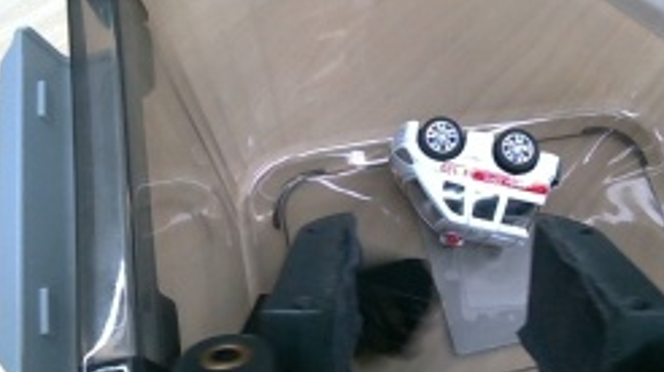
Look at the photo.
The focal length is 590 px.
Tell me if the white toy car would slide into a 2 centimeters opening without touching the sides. no
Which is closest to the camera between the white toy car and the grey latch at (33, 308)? the grey latch
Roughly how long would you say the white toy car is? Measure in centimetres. 6.0 centimeters
